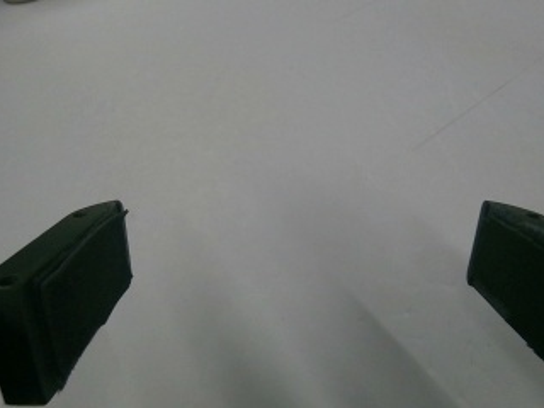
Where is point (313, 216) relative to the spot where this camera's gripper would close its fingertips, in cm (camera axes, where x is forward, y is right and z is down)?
(4.3, 1.0, -0.1)

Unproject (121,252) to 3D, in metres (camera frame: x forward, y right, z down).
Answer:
(0.088, -0.036, 0.012)

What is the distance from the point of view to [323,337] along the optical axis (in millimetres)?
124

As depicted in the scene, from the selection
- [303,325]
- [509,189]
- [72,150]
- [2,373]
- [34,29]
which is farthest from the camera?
[34,29]

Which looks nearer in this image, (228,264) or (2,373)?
(2,373)

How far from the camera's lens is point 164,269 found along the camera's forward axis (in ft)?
0.481

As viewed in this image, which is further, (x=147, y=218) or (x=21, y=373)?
(x=147, y=218)

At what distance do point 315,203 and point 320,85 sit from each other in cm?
8.6

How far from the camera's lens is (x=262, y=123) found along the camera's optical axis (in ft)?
0.643

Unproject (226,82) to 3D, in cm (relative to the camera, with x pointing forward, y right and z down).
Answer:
(22.2, -2.7, -7.3)

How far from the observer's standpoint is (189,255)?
14.9cm

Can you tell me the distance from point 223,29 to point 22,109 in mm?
143

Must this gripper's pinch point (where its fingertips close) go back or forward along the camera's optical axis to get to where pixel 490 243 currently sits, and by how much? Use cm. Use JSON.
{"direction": "back", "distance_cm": 2.6}

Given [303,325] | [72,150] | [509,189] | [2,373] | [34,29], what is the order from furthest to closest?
[34,29]
[72,150]
[509,189]
[303,325]
[2,373]

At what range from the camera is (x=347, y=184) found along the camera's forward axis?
164mm

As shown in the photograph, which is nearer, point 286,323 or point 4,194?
point 286,323

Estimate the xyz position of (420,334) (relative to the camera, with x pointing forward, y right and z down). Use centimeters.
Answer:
(12.2, 4.9, 4.3)

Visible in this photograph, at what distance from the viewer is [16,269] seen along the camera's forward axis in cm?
6.2

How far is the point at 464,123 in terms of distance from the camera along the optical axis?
18.2 cm

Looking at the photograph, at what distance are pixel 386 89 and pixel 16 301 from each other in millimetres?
196

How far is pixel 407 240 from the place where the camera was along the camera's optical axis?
14.4 cm

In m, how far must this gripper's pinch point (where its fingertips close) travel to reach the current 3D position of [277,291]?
0.035

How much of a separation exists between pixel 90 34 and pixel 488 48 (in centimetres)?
27.8

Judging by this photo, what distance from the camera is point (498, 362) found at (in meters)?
0.114

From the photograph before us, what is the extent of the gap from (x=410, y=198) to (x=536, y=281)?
85 millimetres

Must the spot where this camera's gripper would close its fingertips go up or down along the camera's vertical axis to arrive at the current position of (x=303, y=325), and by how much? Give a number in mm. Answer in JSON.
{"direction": "down", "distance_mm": 35}

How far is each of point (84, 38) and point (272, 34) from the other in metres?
0.146
